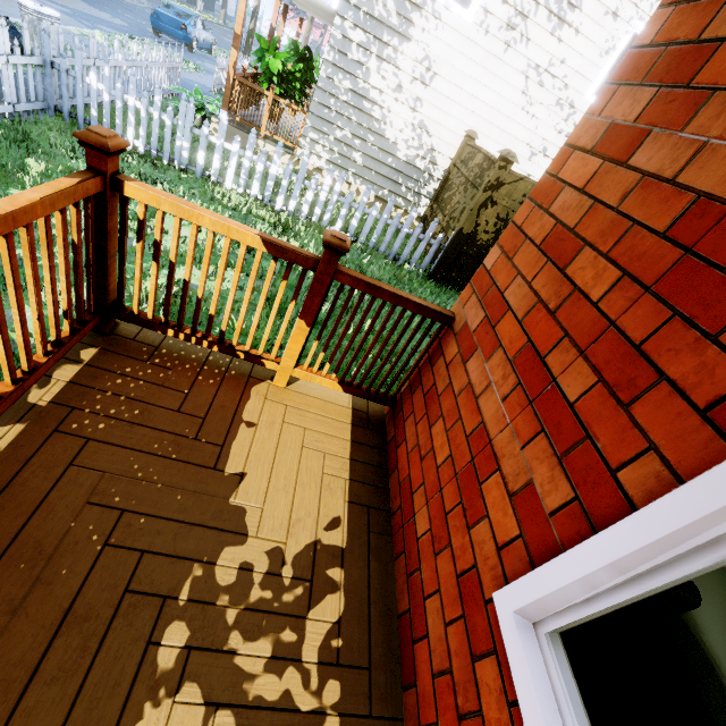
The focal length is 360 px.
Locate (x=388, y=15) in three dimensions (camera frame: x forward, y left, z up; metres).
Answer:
(7.25, -0.51, 6.94)

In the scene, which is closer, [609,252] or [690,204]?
[690,204]

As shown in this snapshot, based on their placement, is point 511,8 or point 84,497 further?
point 511,8

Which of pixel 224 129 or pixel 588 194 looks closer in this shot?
pixel 588 194

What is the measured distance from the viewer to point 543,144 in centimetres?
863

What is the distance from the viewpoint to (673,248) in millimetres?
1019

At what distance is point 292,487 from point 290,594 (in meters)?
0.51

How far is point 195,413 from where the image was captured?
2.03m

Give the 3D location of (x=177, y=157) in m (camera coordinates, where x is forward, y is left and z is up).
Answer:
(6.19, 3.16, 3.51)

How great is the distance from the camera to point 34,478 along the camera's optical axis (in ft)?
4.90

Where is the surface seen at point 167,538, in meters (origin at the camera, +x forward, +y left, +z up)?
(1.53, 0.83, -0.74)

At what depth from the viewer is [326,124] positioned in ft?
27.5

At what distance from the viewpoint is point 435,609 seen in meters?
1.46

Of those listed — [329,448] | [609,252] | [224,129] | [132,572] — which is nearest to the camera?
[609,252]

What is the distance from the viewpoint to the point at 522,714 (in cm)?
96

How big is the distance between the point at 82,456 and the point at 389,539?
1.54 metres

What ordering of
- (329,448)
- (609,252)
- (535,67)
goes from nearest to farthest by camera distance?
(609,252)
(329,448)
(535,67)

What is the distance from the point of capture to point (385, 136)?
8.55 m

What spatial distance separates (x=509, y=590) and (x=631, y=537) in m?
0.43

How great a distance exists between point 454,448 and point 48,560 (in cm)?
165

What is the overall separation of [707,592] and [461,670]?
6.33ft

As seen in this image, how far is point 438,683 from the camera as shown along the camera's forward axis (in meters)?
1.31

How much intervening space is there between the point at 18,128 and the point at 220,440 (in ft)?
20.9
